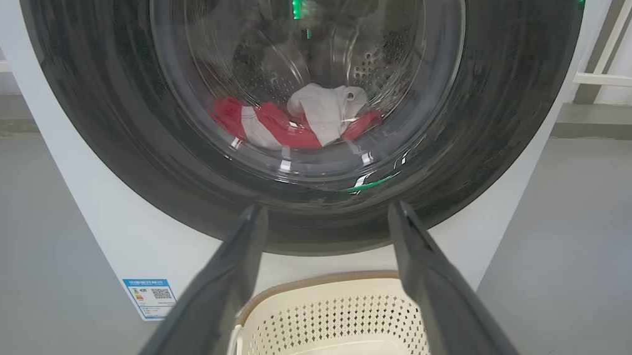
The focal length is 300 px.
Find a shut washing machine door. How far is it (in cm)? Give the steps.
Location: (94, 128)
Edges: (56, 97), (555, 97)
Size in pixels = 555 - 56 = 499 px
Physical size: about 45.5 cm
Distance = focal length * physical size / size in pixels = 300 * 45.5 / 499 = 27.4 cm
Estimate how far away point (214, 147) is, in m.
0.340
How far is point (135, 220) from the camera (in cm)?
37.5
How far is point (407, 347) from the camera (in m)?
0.478
